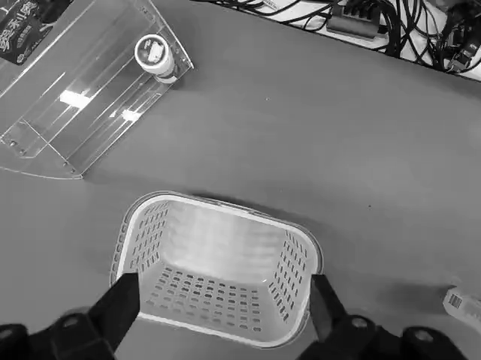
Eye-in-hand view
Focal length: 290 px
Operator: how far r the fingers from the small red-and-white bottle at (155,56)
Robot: approximately 40.6 cm
